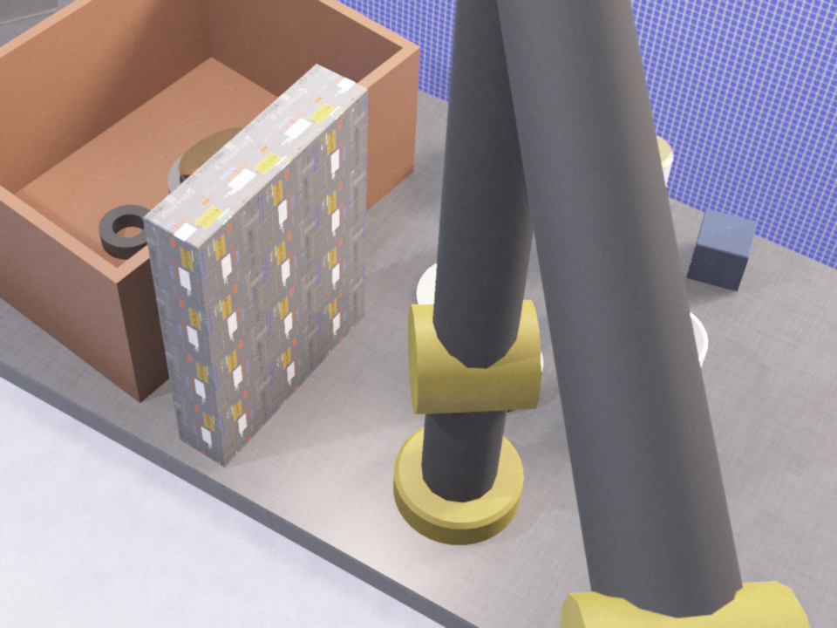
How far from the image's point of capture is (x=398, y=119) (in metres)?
1.38

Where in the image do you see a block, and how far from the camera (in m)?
(722,249), 1.347 m

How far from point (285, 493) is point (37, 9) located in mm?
716

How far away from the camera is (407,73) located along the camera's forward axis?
1348 mm

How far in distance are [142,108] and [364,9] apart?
0.61 metres

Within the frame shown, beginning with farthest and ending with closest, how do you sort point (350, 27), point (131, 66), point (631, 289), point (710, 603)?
point (131, 66)
point (350, 27)
point (631, 289)
point (710, 603)

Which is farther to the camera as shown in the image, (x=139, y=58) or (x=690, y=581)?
(x=139, y=58)

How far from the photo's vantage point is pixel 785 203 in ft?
6.10

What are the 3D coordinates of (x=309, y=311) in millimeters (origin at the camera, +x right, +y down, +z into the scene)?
(-97, -2, 1226)

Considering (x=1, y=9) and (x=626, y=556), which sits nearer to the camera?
(x=626, y=556)

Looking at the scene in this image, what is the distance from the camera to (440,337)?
1023 millimetres

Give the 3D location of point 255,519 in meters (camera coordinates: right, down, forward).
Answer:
(-0.145, 0.182, 1.224)

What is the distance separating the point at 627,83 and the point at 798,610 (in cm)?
25.2

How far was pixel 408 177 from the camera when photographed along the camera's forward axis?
146.6 centimetres

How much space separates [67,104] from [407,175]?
0.36 metres

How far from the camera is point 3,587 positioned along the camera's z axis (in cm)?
213.9

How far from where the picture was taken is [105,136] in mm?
1483

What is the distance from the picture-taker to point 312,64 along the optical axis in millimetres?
1452
